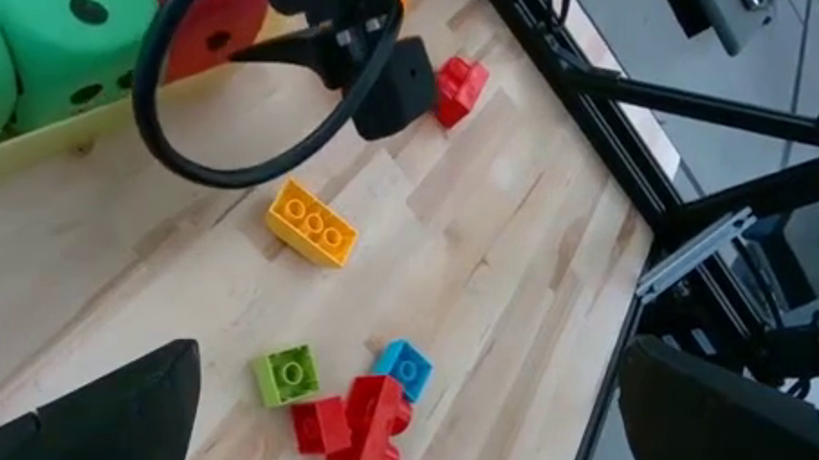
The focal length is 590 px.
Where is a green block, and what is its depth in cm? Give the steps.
Position in the image: (285, 368)
Edges: (258, 384), (315, 368)
Span in pixels = sqrt((315 - 258)^2 + (384 - 368)^2) = 59 px
Actual span: about 3.7 cm
Depth = focal length * actual span / span in pixels = 590 * 3.7 / 59 = 37.0 cm
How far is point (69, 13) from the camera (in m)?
0.27
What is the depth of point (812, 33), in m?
4.34
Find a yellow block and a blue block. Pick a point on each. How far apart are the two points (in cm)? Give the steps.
Yellow block: at (302, 219), depth: about 39.8 cm
Blue block: at (403, 361), depth: about 40.8 cm
Gap in the image plane: about 12.1 cm
Depth gap = 40.8 - 39.8 = 1.0 cm
Straight-line distance = sqrt(gap in the image plane^2 + depth gap^2) = sqrt(12.1^2 + 1.0^2) = 12.1 cm
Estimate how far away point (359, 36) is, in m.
0.29
